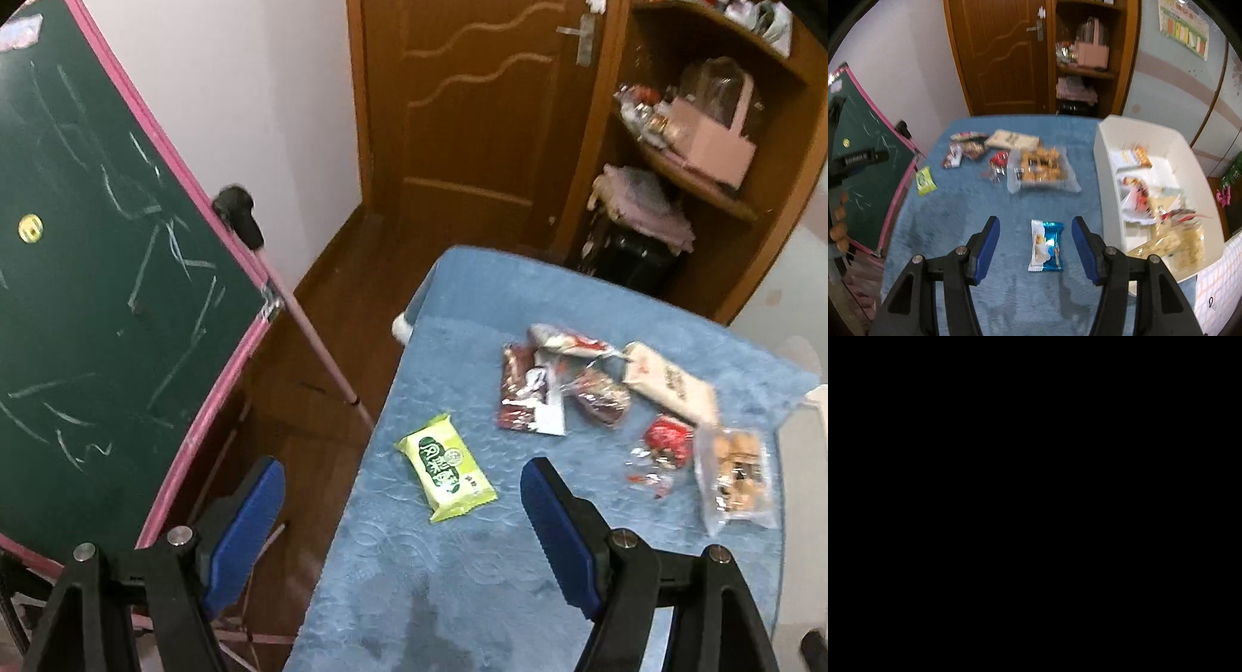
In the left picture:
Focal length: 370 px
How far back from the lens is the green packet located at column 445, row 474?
I'd say 0.233 meters.

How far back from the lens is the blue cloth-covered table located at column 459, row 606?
I'd say 0.188 meters.

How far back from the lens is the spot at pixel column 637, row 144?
I'd say 0.700 meters.

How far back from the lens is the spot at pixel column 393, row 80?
I'd say 1.107 meters.

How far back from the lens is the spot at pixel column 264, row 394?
I'd say 1.053 meters.

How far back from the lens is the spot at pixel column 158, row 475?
I'd say 0.348 meters.

